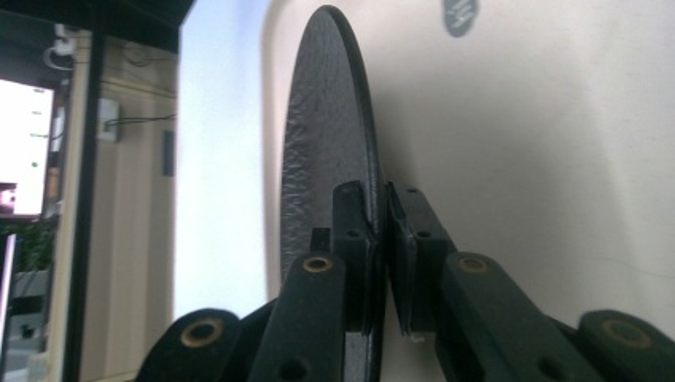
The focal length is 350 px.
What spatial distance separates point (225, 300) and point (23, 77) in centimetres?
167.9

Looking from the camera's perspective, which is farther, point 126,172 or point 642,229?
point 126,172

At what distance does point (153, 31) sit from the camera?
137.7 cm

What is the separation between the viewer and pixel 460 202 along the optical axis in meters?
0.158

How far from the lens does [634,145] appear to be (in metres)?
0.112

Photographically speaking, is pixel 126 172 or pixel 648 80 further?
pixel 126 172

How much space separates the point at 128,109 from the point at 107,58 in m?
0.222

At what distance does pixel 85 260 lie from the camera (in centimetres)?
105.8

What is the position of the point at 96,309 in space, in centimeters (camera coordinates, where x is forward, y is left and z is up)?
(126.9, 89.2, -44.3)

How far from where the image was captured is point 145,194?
1.460 meters

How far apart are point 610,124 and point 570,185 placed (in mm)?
24

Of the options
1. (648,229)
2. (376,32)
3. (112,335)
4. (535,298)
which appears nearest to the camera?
(648,229)

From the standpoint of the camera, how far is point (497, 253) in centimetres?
14.3

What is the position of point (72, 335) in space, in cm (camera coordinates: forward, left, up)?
(100.3, 77.5, -42.5)

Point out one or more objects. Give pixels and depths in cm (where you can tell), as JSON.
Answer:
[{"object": "tray", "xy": [540, 159], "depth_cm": 13.4}, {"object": "plate", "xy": [327, 159]}]

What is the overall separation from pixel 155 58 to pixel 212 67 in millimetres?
1357

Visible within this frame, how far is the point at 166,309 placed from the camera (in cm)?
141.3

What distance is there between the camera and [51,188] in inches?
57.96
